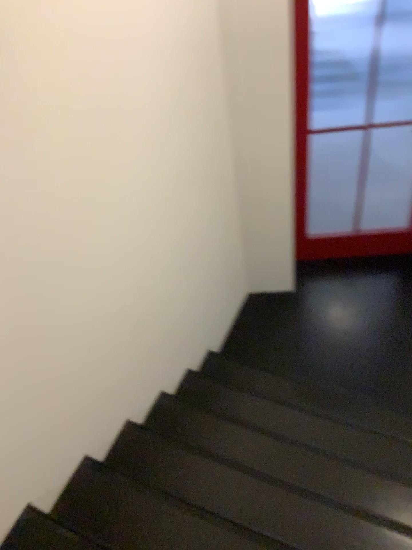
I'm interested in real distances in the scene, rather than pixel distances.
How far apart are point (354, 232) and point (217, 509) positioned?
2.74 metres

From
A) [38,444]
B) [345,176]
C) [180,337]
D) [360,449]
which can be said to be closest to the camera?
[38,444]

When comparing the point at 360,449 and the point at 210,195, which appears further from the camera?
the point at 210,195

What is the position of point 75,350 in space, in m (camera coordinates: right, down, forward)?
(-0.50, 0.29, 1.77)

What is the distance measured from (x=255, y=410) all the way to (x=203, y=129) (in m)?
1.51

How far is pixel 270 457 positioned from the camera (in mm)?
2156

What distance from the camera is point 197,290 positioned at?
2.76 m

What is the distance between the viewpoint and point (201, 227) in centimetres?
264

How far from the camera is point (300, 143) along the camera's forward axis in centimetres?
319

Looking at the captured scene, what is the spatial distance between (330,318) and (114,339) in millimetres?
1878

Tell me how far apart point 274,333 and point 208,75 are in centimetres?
179

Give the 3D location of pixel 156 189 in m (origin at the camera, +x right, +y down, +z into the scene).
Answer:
(-0.23, -0.38, 2.09)

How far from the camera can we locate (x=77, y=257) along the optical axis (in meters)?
1.67

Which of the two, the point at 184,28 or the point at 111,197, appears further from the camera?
the point at 184,28

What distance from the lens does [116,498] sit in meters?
1.81

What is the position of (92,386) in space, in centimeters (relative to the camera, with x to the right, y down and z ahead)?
(-47, 47, 192)

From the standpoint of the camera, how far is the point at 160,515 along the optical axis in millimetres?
1738

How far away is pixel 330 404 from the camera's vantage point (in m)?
2.63

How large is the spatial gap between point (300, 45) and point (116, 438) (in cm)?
232

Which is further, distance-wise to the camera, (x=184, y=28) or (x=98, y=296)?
(x=184, y=28)

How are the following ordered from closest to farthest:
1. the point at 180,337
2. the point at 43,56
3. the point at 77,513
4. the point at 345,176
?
the point at 43,56, the point at 77,513, the point at 180,337, the point at 345,176

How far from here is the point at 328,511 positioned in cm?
184

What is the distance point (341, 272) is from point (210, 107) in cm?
184
